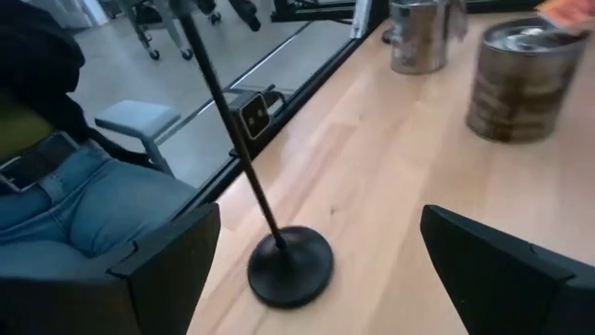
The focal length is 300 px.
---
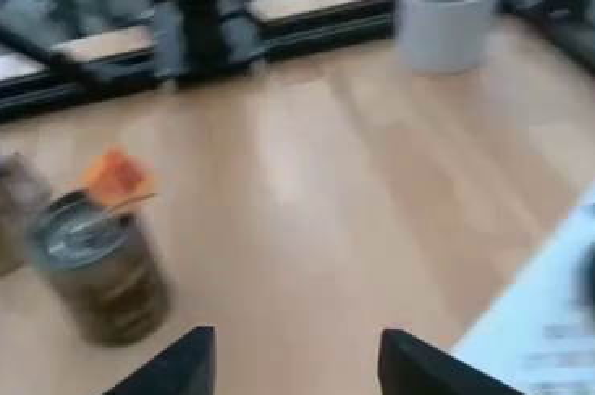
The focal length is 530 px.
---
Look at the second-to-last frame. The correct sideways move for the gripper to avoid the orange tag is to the left.
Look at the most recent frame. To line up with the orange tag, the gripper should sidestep left.
